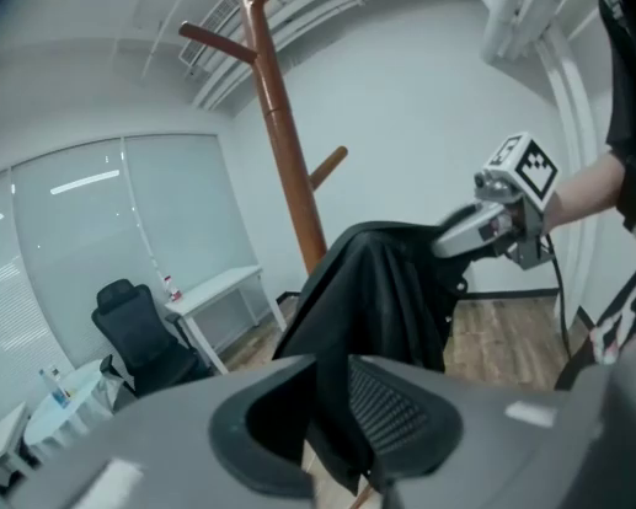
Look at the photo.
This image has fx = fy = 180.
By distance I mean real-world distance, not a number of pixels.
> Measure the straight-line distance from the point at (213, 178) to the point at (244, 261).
About 3.5 ft.
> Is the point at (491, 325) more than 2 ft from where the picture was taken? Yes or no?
Yes.
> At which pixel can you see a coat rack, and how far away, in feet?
(284, 144), 0.6 ft
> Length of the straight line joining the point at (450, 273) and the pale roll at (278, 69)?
Not in frame.
